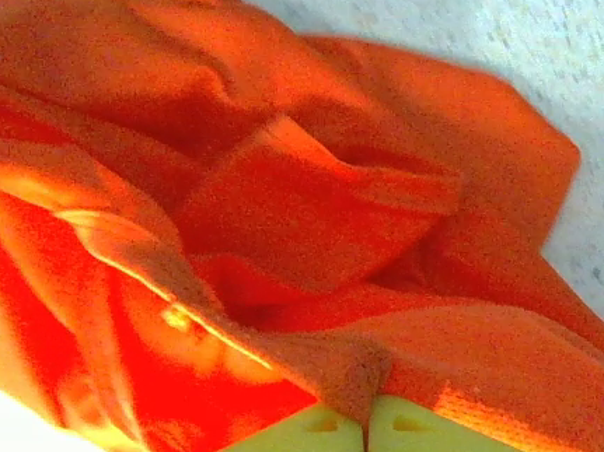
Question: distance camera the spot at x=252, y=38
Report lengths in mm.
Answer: 260 mm

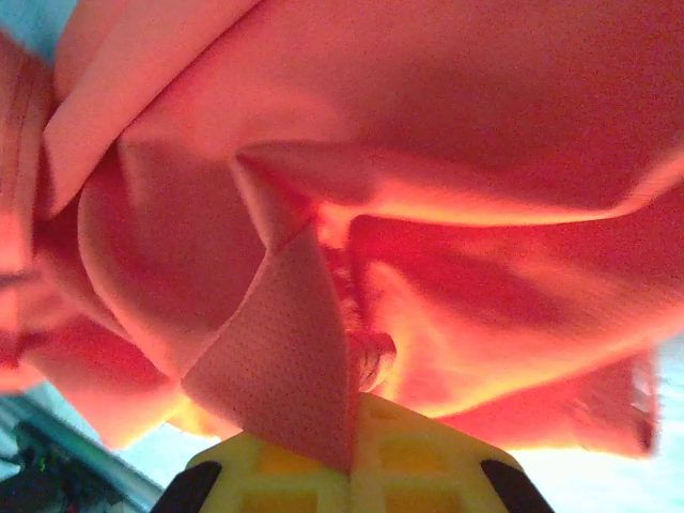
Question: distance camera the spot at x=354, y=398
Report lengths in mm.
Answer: 80 mm

